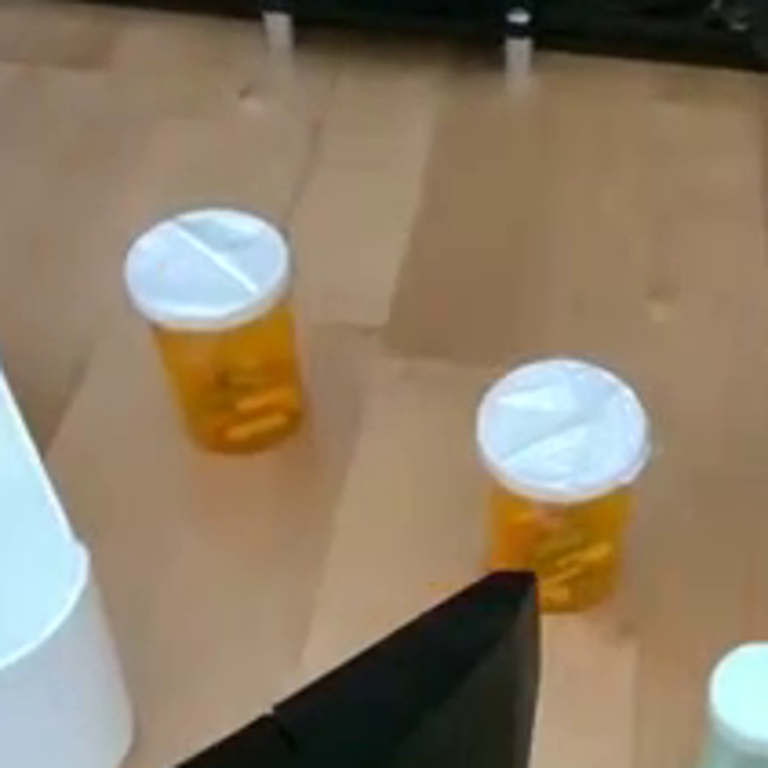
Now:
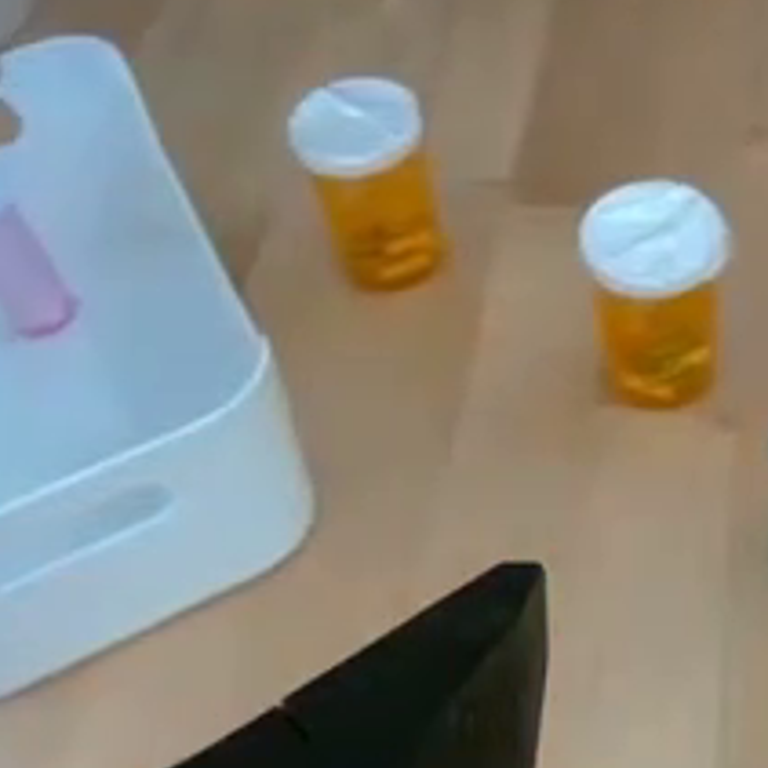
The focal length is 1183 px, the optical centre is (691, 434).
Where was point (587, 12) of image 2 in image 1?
[475, 137]
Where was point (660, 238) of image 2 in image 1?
[571, 432]
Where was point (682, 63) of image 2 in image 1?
[577, 203]
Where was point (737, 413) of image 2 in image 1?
[643, 622]
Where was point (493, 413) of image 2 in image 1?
[356, 612]
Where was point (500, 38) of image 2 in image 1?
[374, 158]
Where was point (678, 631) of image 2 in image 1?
out of view
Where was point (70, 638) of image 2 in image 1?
out of view
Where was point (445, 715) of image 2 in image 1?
on the gripper
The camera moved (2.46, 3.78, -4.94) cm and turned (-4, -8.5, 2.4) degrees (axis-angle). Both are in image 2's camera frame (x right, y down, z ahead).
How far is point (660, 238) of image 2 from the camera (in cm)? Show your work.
In image 1: (571, 432)
Lens distortion: small
Without the rotation = (571, 432) rotated by (4, 8.5, -2.4) degrees = (745, 351)
Disparity in y = 351 - 238 = 113 px
Pixels from centre = 351 - 434 = -83 px
Depth = (focal length * move down - pixels from centre * move ahead) / disparity = (1183 * 3.78 - (-83) * (-4.94)) / 113 = (4471.74 - 410.02) / 113 = 4061.72 / 113 = 35.9 cm
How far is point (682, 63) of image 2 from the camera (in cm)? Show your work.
In image 1: (577, 203)
Lens distortion: small
Without the rotation = (577, 203) rotated by (4, 8.5, -2.4) degrees = (741, 118)
Disparity in x = 741 - 682 = 59 px
Pixels from centre = 741 - 691 = 50 px
Depth = (focal length * move right - pixels from centre * move ahead) / disparity = (1183 * 2.46 - 50 * (-4.94)) / 59 = (2910.18 - (-247)) / 59 = 3157.18 / 59 = 53.5 cm
